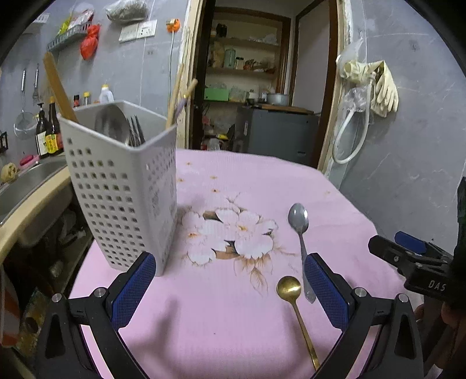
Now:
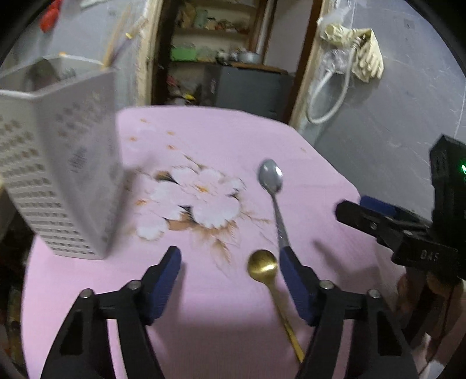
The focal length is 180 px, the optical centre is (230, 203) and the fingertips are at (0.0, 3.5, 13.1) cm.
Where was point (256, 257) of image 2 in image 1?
[285, 282]
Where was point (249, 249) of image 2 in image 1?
[279, 275]
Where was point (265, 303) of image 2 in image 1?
[290, 317]
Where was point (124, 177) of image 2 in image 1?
[177, 213]
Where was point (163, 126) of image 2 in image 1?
[206, 170]
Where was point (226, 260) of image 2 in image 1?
[261, 283]
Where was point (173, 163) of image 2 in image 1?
[217, 205]
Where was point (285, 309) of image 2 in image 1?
[305, 323]
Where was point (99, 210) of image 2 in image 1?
[162, 237]
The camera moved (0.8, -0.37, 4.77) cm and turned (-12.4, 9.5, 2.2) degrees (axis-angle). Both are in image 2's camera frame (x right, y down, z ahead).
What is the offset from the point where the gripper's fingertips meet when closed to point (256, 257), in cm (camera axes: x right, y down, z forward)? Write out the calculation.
Same point in image 1: (285, 282)
Lens distortion: too large to triangulate
Depth ≈ 14.4 cm
Right of the camera ≈ 2.2 cm
Down from the camera ≈ 4.5 cm
From the fingertips = (right, down, depth) − fingertips = (2.2, 4.5, 14.4) − (0.0, 3.5, 13.1) = (2.2, 1.0, 1.3) cm
Between the fingers? maybe
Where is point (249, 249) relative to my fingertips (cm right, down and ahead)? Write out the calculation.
Same point in image 1: (279, 275)
Lens distortion: too large to triangulate
Depth ≈ 15.8 cm
Right of the camera ≈ 1.7 cm
Down from the camera ≈ 4.2 cm
From the fingertips = (right, down, depth) − fingertips = (1.7, 4.2, 15.8) − (0.0, 3.5, 13.1) = (1.7, 0.7, 2.7) cm
Between the fingers? no
